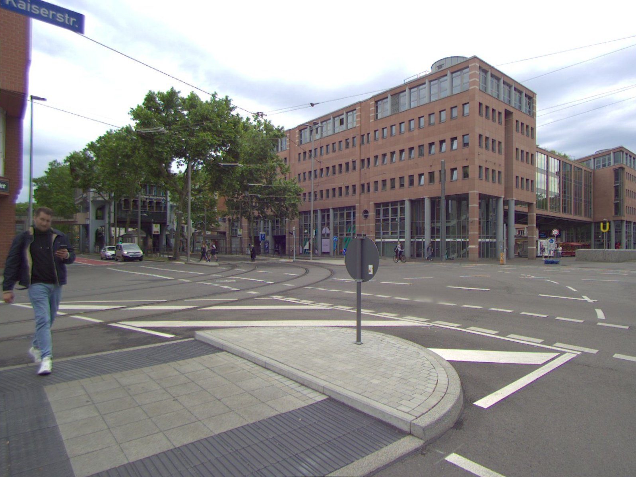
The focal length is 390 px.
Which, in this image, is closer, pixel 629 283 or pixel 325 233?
pixel 629 283

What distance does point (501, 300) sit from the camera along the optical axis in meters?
9.65

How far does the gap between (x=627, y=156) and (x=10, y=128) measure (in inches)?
3864

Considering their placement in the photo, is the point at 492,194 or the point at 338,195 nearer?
the point at 492,194

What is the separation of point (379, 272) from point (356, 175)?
34387 mm

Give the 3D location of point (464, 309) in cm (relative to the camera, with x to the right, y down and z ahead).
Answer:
(314, 147, 825)

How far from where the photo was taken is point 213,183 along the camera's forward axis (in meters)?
40.4

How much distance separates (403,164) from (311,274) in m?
31.6

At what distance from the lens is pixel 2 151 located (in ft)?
62.2

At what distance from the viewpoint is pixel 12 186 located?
19242mm

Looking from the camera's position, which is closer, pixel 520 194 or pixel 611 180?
pixel 520 194

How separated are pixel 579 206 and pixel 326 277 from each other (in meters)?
78.6

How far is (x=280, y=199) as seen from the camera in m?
50.8

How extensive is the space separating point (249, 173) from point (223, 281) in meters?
38.2

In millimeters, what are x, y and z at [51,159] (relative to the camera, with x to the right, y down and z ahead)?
(-53397, -15322, 80216)

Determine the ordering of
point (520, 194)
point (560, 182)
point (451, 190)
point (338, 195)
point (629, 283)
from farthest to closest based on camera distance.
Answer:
point (560, 182), point (338, 195), point (520, 194), point (451, 190), point (629, 283)

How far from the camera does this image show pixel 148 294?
10.8 m

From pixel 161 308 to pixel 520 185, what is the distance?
47561 mm

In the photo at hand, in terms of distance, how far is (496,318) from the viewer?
742 cm

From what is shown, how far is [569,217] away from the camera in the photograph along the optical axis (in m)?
76.9

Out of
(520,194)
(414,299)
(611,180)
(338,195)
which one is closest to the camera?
(414,299)

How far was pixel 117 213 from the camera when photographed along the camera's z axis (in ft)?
220

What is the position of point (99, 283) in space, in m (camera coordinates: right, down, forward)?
(-7.81, 1.54, 14.21)
